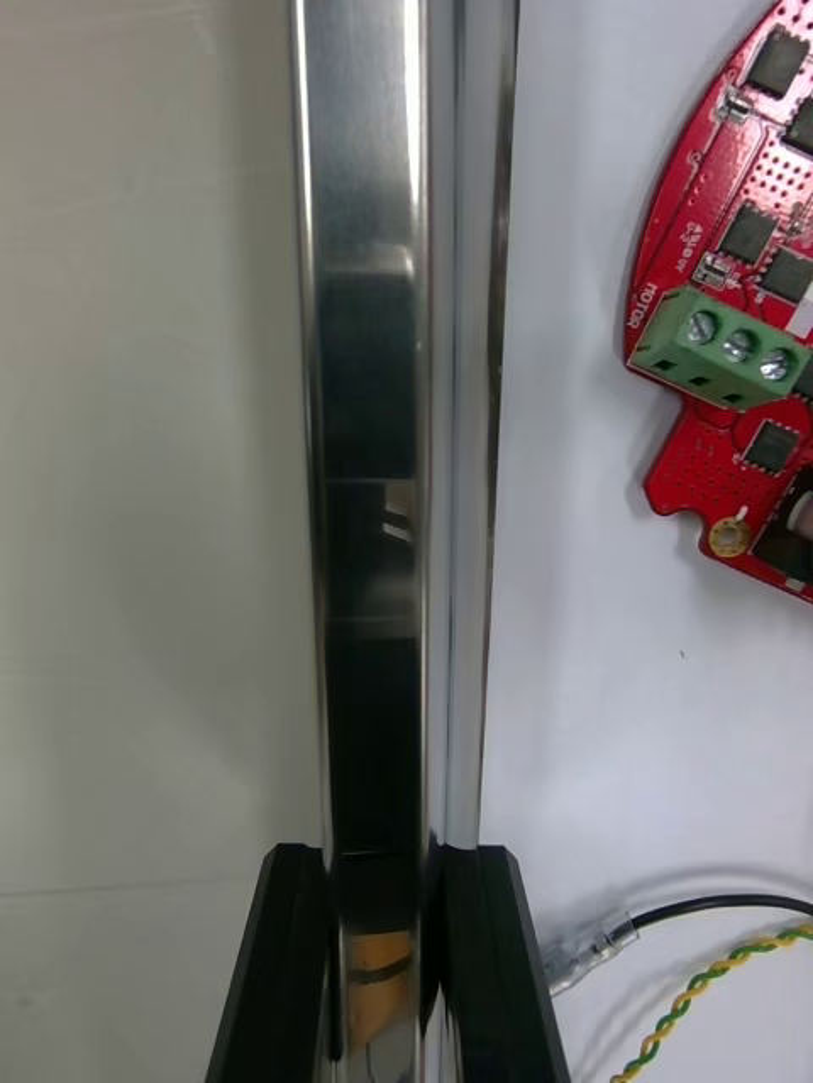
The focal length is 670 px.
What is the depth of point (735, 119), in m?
0.08
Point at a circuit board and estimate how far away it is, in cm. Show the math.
Position in the image: (720, 291)
Edge pixels: (718, 75), (718, 559)
Size in the image = 559 - 75 = 484 px
Physical size: about 6.3 cm
Depth = focal length * physical size / size in the image = 670 * 6.3 / 484 = 8.7 cm
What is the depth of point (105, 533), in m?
0.10
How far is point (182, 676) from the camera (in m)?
0.11
